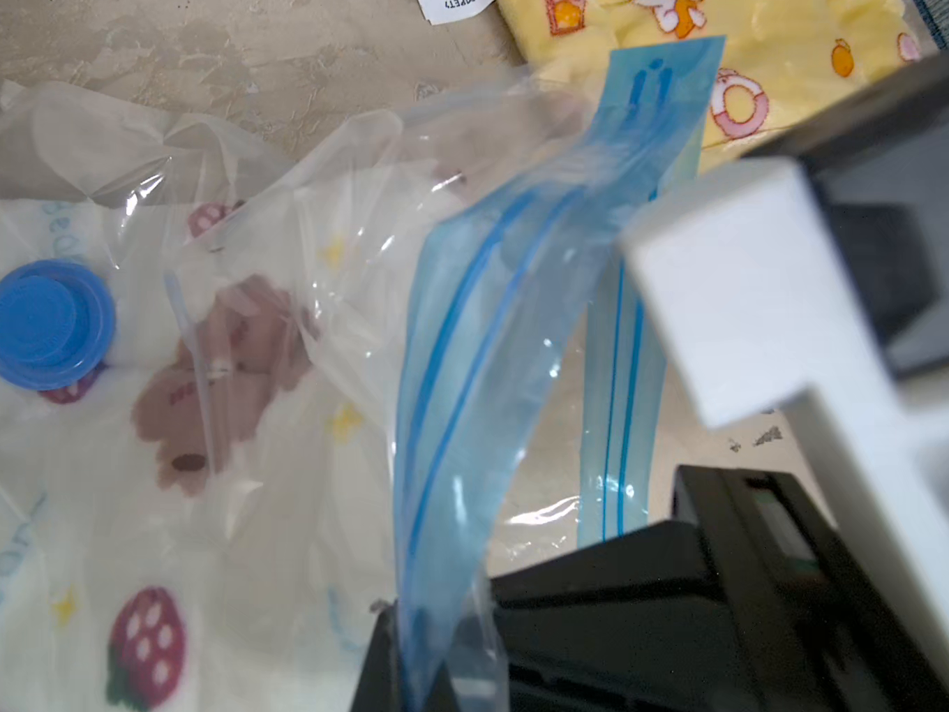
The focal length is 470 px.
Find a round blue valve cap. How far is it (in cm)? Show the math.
Location: (48, 315)
Edges: (48, 260), (48, 389)
Size in the image = 389 - 260 = 129 px
True size ≈ 5.8 cm
Distance from the camera = focal length × true size / size in the image = 470 × 5.8 / 129 = 21.1 cm
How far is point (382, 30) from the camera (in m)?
0.299
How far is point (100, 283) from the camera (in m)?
0.224
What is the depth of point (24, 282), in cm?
20.6
